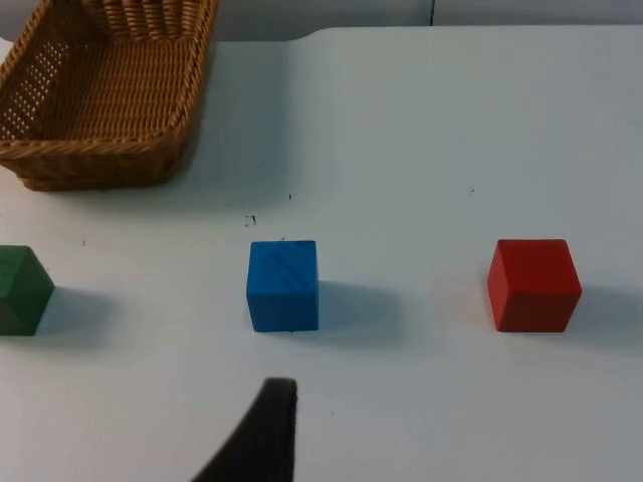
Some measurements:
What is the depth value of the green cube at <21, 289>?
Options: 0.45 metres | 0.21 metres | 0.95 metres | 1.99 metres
0.45 metres

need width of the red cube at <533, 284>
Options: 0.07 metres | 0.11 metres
0.07 metres

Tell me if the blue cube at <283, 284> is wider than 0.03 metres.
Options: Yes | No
Yes

